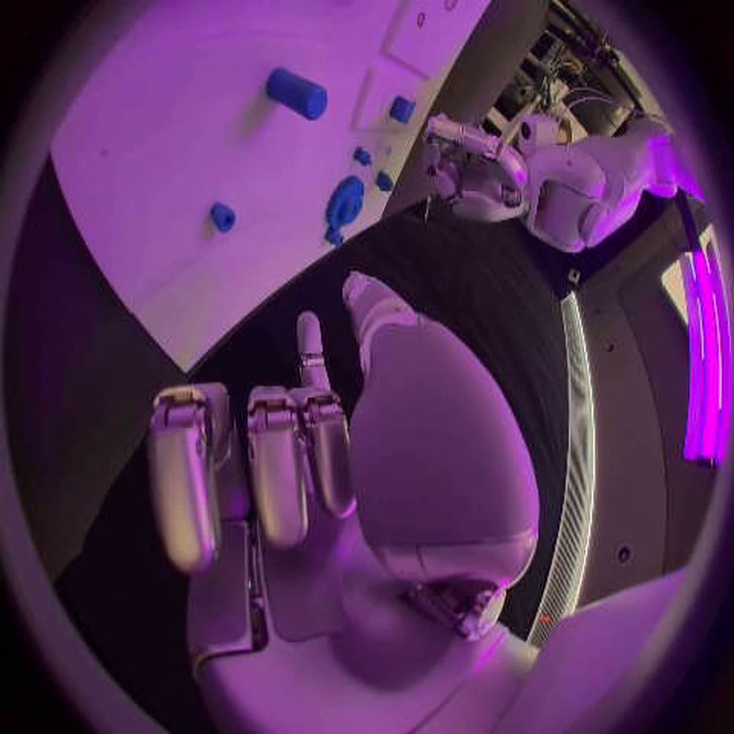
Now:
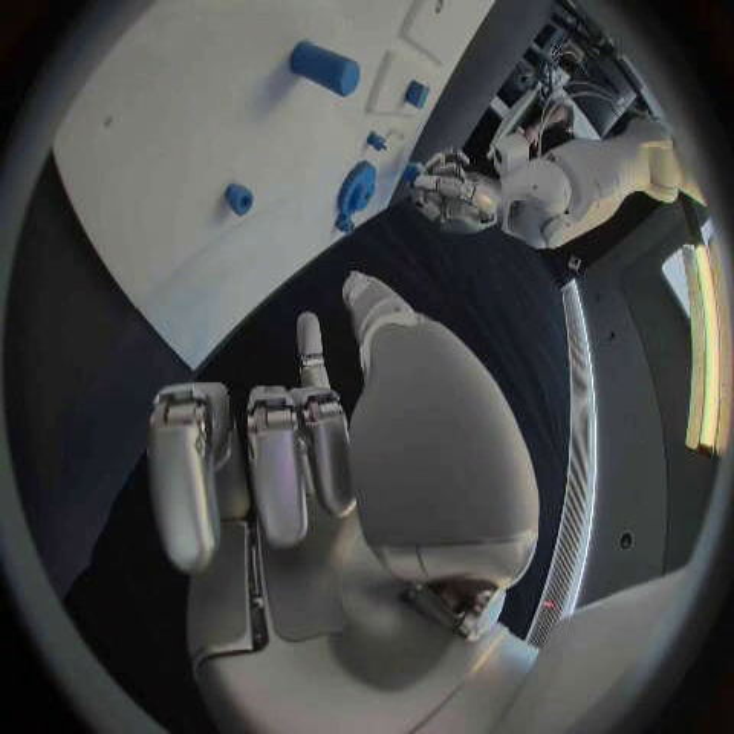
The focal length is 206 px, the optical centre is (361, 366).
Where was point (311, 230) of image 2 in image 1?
[299, 243]
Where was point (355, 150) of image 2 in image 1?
[341, 165]
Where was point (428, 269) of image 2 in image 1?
[425, 282]
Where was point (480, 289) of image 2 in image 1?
[478, 302]
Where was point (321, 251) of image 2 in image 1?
[311, 263]
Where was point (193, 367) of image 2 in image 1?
[185, 370]
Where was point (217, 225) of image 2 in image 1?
[204, 241]
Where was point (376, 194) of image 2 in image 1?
[366, 209]
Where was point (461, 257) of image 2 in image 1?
[458, 270]
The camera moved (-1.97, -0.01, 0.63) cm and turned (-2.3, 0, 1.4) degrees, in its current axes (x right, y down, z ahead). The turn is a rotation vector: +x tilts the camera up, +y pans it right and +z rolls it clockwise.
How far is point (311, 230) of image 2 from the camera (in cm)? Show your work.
In image 1: (299, 243)
Lens distortion: too large to triangulate
Estimated depth ≈ 21.3 cm
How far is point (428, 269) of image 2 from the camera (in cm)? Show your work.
In image 1: (425, 282)
Lens distortion: too large to triangulate
Estimated depth ≈ 87.1 cm
